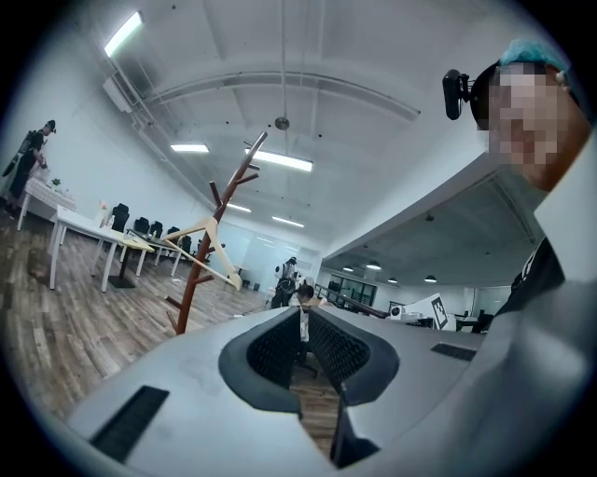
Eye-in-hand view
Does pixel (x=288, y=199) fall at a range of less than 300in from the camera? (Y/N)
Y
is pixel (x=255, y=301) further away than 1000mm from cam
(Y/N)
Y
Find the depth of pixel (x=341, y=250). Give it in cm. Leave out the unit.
371.6
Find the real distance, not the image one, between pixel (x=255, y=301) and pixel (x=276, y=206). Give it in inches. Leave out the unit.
151.6
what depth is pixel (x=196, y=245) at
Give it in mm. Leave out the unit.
5104
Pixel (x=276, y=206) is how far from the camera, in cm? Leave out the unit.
586.8
